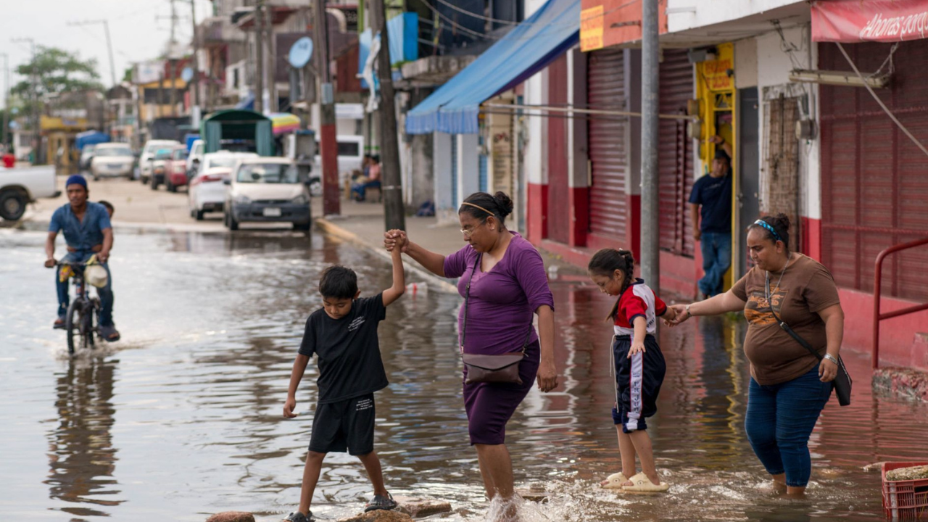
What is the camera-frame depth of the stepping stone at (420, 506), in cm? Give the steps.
Edge pixels: (396, 508), (451, 507)
True size across the line of sight ~ 27.9 cm
Size in pixels = sqrt((451 - 396)**2 + (508 - 507)**2) = 55 px
Focal length ~ 1320 px
Depth = focal length * true size / size in pixels = 1320 * 27.9 / 55 = 669.6 cm
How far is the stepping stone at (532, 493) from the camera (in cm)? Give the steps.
Edge pixels: (516, 489), (548, 495)
True size across the line of sight ~ 16.8 cm
Size in pixels = sqrt((548 - 516)**2 + (495 - 489)**2) = 33 px
Depth = focal length * true size / size in pixels = 1320 * 16.8 / 33 = 672.0 cm
